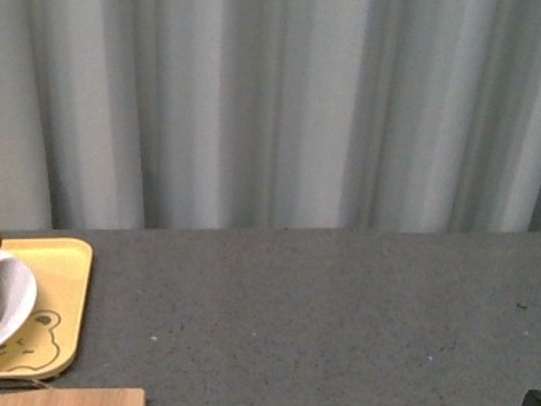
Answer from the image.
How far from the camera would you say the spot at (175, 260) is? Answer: 0.697 m
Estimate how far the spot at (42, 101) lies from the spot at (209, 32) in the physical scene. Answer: 0.198 m
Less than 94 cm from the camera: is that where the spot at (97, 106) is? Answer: yes
